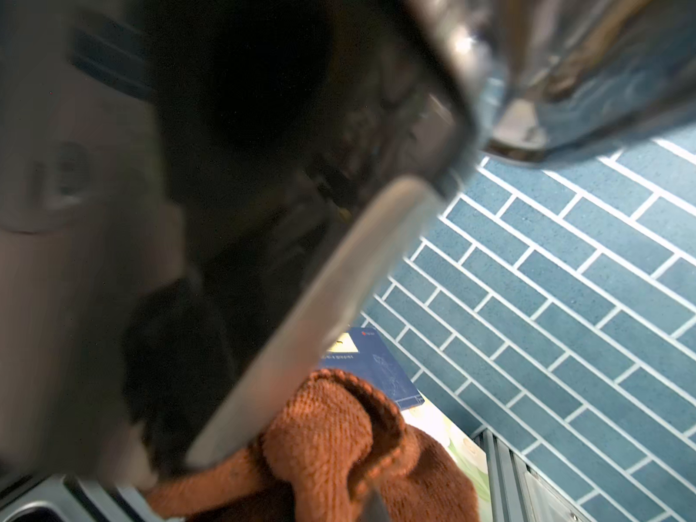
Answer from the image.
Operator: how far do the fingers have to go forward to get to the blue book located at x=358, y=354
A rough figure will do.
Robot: 25 centimetres
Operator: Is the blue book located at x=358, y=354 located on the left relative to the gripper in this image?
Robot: nope
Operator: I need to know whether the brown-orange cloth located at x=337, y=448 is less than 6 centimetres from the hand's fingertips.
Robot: yep
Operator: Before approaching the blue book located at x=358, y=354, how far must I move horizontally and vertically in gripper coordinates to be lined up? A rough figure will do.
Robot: 4 centimetres right, 18 centimetres down
